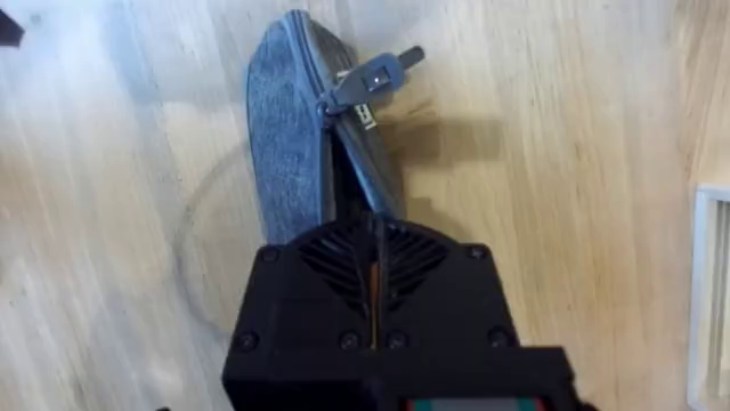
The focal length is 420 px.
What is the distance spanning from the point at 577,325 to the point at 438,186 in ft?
0.524

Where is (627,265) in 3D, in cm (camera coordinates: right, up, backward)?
(20.1, -5.1, -32.5)

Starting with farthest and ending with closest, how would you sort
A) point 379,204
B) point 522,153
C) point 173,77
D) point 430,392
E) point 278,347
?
1. point 522,153
2. point 173,77
3. point 379,204
4. point 278,347
5. point 430,392

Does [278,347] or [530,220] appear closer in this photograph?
[278,347]

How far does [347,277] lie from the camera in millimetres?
156

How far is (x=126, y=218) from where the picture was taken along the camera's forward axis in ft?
0.961

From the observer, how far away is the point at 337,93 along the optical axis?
0.207 metres

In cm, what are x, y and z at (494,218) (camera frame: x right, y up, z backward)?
(9.3, -1.4, -31.2)

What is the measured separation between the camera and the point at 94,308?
0.985ft

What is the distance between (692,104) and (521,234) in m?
0.160

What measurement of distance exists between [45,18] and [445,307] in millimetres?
312

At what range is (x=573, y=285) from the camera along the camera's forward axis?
1.064 feet

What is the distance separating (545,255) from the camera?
0.319 meters

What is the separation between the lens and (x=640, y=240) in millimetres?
323

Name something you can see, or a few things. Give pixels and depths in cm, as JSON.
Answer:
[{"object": "pouch", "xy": [299, 136], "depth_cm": 21.7}]

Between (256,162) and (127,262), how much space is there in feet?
0.431

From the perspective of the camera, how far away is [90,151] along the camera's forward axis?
285 millimetres

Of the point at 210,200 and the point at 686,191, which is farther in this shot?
the point at 686,191
